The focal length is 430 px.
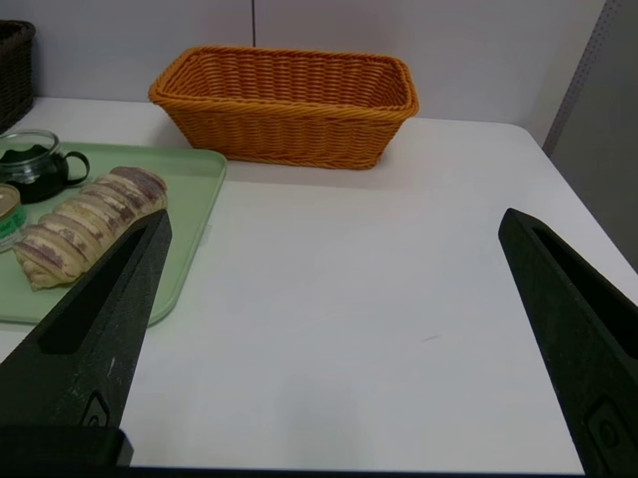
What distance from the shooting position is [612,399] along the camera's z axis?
7.4cm

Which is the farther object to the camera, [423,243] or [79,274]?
[423,243]

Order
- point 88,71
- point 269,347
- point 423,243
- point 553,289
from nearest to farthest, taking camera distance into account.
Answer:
point 553,289
point 269,347
point 423,243
point 88,71

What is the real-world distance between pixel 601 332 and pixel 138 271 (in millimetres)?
91

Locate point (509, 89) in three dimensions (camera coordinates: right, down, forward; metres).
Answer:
(0.266, -0.209, 0.617)

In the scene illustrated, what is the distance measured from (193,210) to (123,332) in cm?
36.3

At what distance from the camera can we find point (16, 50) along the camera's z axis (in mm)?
534

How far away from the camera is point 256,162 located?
20.41 inches

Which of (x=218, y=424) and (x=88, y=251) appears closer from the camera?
(x=218, y=424)

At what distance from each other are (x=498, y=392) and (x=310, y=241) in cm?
20.0

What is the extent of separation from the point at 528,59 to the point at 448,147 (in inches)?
6.48

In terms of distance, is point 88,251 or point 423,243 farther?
point 423,243

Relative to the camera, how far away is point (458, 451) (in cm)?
26.3

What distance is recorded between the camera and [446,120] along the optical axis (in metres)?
0.639

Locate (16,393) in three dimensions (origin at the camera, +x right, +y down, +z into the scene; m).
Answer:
(-0.045, 0.023, 0.061)

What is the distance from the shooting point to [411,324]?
13.33 inches

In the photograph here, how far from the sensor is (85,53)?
601 millimetres

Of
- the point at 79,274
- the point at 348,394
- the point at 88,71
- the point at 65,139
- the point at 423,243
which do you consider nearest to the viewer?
the point at 348,394

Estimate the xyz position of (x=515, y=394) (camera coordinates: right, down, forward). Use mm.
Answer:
(132, 105, 296)

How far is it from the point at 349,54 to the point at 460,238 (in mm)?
301

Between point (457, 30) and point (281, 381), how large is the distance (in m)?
0.509

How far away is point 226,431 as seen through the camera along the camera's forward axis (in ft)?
0.862

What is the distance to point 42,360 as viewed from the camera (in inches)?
2.66
